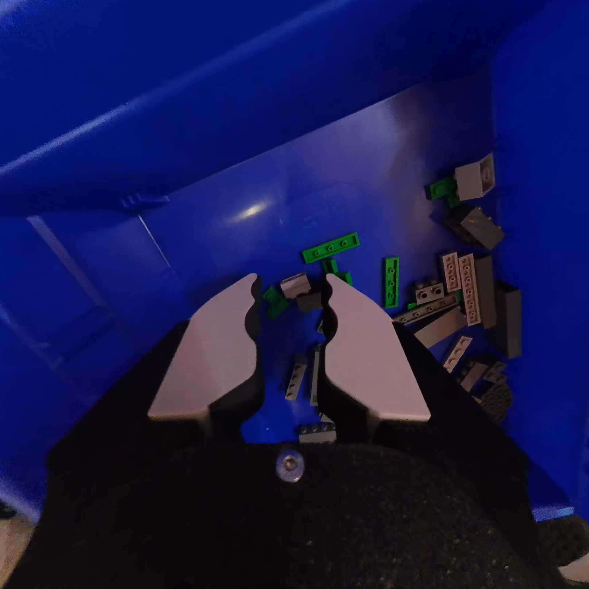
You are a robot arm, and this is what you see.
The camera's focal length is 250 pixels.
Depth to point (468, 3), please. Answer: 7 cm
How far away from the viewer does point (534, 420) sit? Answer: 17 cm
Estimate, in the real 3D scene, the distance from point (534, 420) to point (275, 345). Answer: 19 cm
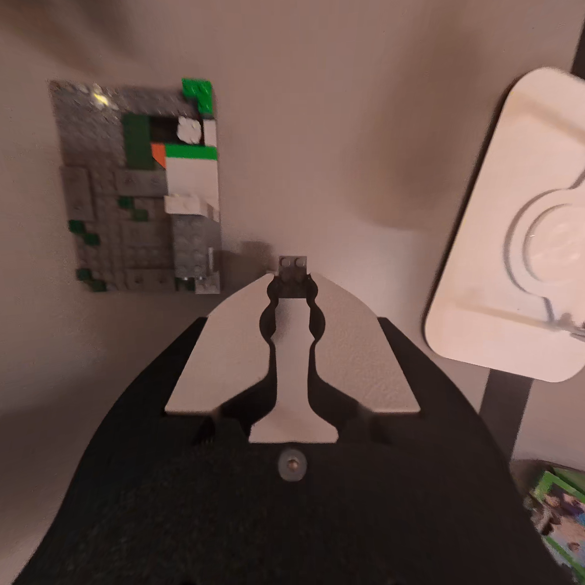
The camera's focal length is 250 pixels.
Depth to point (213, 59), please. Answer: 16 cm
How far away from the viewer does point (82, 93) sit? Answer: 15 cm
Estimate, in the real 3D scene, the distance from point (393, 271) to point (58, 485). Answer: 32 cm
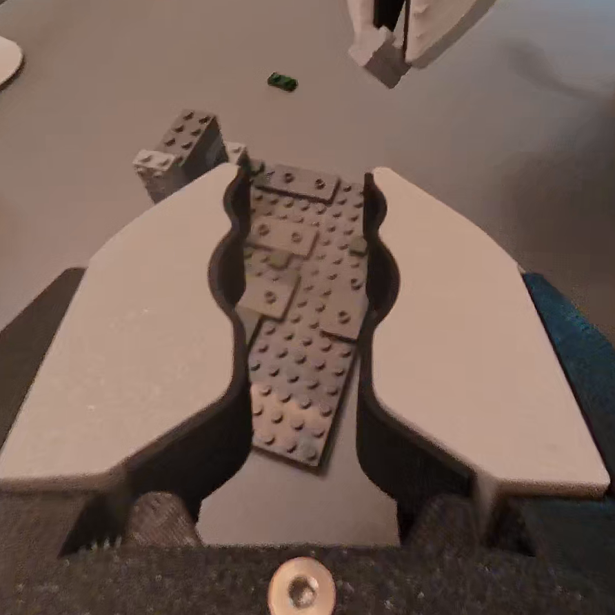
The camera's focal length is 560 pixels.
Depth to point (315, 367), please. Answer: 22 cm
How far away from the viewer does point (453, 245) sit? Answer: 10 cm
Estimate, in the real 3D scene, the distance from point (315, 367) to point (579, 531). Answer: 16 cm
